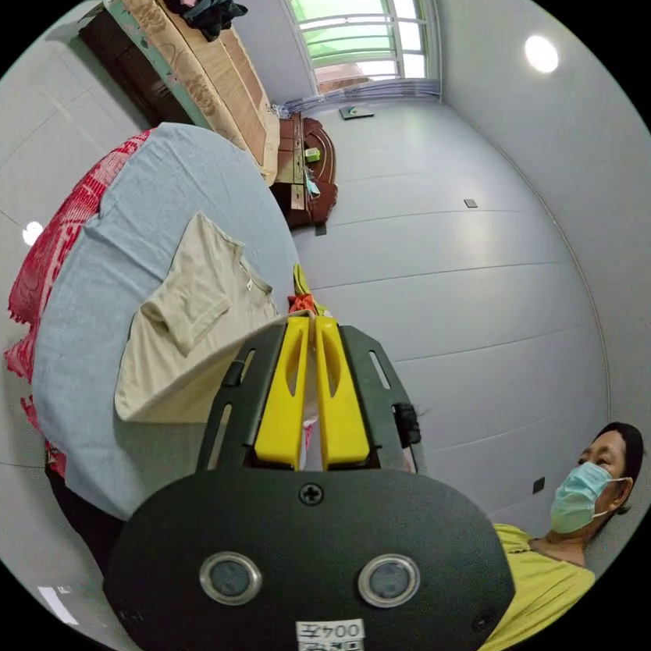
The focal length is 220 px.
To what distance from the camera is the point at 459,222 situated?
1.637 metres

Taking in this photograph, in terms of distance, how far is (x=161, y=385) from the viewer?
0.301 m

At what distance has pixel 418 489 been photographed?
0.048 m

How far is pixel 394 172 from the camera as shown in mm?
1937

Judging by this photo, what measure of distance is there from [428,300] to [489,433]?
1.043m

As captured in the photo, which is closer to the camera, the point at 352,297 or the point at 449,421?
the point at 449,421

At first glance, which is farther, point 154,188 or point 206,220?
point 206,220

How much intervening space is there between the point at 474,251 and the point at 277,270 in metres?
1.599

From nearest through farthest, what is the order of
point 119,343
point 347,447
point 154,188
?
point 347,447 → point 119,343 → point 154,188

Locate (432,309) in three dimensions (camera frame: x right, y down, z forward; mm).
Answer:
(771, -113, 1476)

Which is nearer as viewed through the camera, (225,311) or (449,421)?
(225,311)

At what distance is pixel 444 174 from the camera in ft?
5.996

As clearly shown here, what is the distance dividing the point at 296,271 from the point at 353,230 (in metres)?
0.843

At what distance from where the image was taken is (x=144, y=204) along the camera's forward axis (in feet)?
0.909

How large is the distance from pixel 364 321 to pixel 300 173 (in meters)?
1.579

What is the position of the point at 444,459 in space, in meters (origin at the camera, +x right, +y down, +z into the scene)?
(0.802, 0.881, 1.184)

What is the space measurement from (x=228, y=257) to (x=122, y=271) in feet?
1.143

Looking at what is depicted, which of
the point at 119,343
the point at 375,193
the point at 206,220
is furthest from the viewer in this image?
the point at 375,193

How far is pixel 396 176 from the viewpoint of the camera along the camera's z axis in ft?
6.284

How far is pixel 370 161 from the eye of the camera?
2.053 metres

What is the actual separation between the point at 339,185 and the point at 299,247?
86.8 centimetres

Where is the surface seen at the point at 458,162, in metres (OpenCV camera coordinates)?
(1.568, -1.851, 1.855)

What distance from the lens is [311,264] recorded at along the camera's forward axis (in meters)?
1.769
